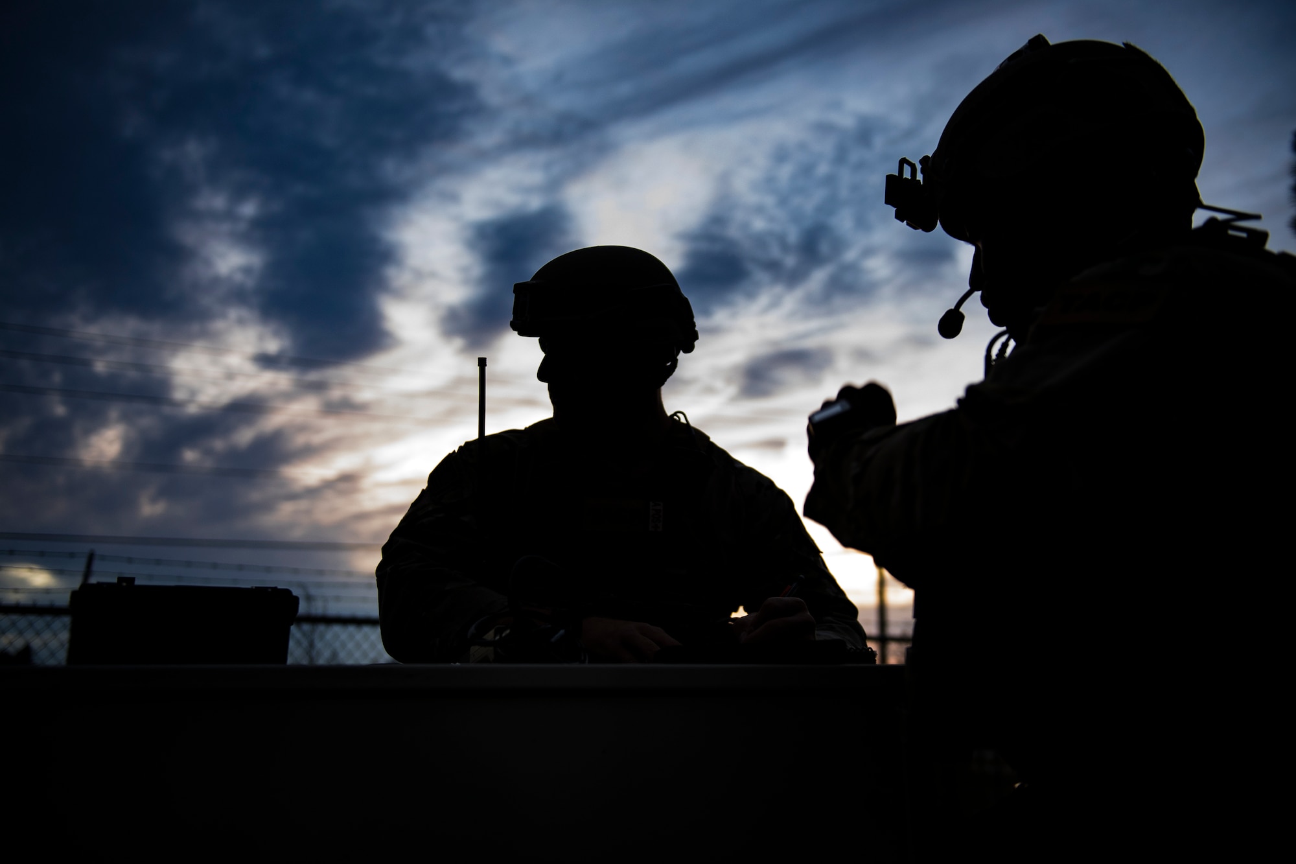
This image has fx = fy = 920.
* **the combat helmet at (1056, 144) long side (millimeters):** 355
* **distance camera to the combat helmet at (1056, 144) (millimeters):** 1005
